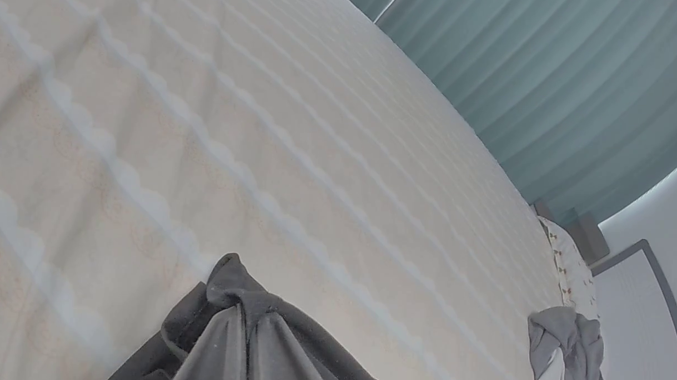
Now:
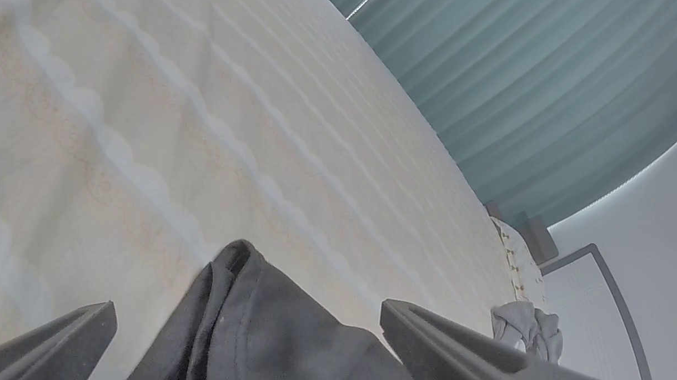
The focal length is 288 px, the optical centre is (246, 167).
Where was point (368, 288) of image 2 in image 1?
[371, 296]
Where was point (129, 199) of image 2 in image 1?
[136, 218]
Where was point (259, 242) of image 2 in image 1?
[249, 255]
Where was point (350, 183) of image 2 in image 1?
[358, 193]
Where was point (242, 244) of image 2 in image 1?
[232, 257]
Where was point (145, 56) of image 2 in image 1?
[153, 93]
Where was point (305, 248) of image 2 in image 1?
[301, 258]
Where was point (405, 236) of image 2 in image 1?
[422, 243]
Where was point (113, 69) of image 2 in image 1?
[125, 109]
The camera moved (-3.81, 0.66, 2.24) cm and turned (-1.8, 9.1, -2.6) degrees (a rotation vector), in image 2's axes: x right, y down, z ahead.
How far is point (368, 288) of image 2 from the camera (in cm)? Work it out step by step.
In image 1: (371, 296)
Lens distortion: too large to triangulate
Depth by eye ≈ 22.5 cm
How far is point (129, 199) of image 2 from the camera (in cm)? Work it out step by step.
In image 1: (136, 218)
Lens distortion: small
With the camera's turn undone = (136, 218) rotated by (1.8, -9.1, 2.6) degrees = (78, 206)
Parallax in x = 78 - 129 = -51 px
Pixels from centre = 78 - 246 = -168 px
Depth = (focal length * move right - pixels from centre * move ahead) / parallax = (288 * (-3.81) - (-168) * 2.24) / (-51) = (-1097.28 - (-376.32)) / (-51) = -720.96 / (-51) = 14.1 cm
